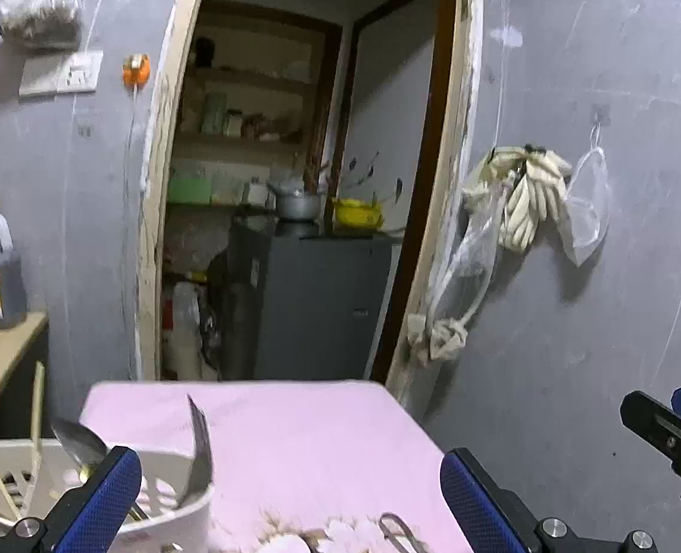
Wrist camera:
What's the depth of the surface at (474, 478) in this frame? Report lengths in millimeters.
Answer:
81mm
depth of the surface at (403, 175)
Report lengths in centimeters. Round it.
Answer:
140cm
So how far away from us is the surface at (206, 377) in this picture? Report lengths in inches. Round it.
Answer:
69in
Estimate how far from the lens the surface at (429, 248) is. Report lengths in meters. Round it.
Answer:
0.99m
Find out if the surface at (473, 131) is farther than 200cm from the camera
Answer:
No
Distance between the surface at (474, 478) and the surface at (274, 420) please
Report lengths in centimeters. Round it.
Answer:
41cm
